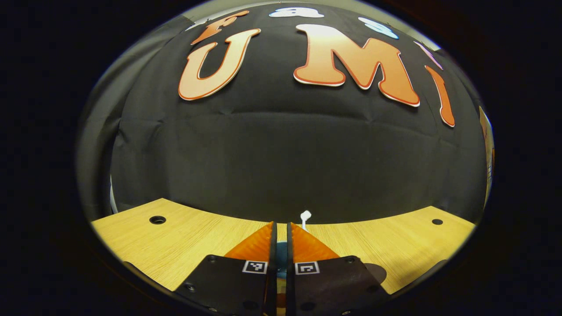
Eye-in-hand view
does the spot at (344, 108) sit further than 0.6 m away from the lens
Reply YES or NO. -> NO
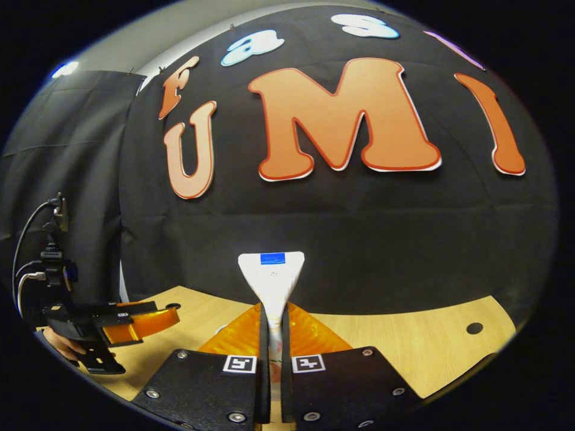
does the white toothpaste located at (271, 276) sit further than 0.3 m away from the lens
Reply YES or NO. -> NO
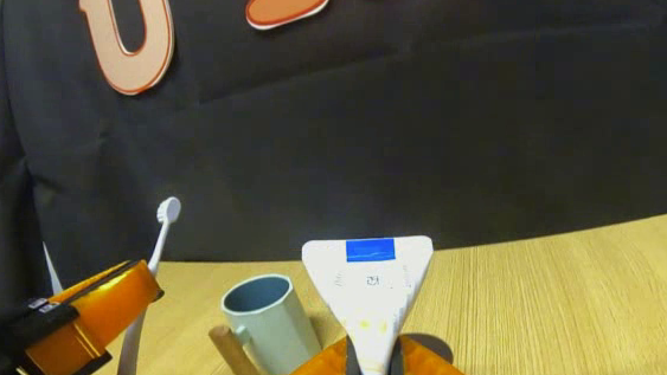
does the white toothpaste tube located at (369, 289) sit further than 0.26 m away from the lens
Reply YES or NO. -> NO
